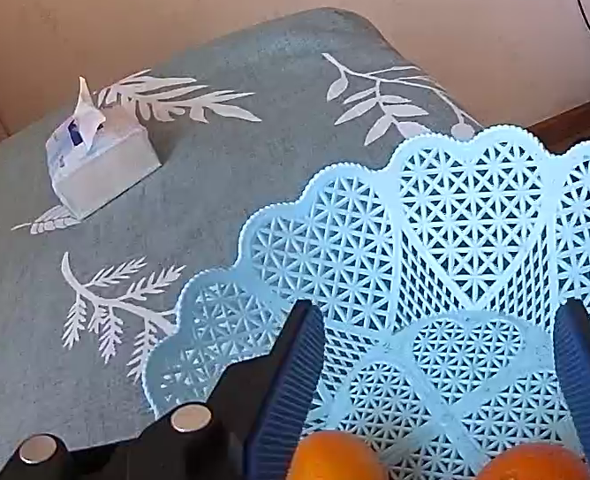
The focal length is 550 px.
**pixel (227, 105) or the basket at (485, 200) nearer to camera
Reply in plain English.**
Of pixel (227, 105) and the basket at (485, 200), the one in front from the camera's view is the basket at (485, 200).

**How far is pixel (356, 345) from me, looking through this camera? (in millimetres) Reply in plain English.**
Pixel (356, 345) appears at a camera distance of 242 mm.

**Is pixel (575, 465) out past 260 mm from the camera?**
no

**Could you work out the distance between pixel (428, 176) and the basket at (485, 200)? (in millimetres) Reply in plain English.**
A straight line from pixel (428, 176) to the basket at (485, 200) would be 28 mm long.

**the camera and pixel (542, 120) less than 2000 mm apart?**
yes

**From the camera, how far is pixel (193, 382)? (in millimetres) Reply in plain English.**
Pixel (193, 382) appears at a camera distance of 220 mm.

**I'd like the distance from the camera to pixel (232, 57). (in millimetres) Reply in plain English.**
Looking through the camera, pixel (232, 57) is about 583 mm away.

**Depth reading at pixel (428, 176)? (in millimetres) Reply in plain English.**
Seen from the camera, pixel (428, 176) lies at a depth of 236 mm.

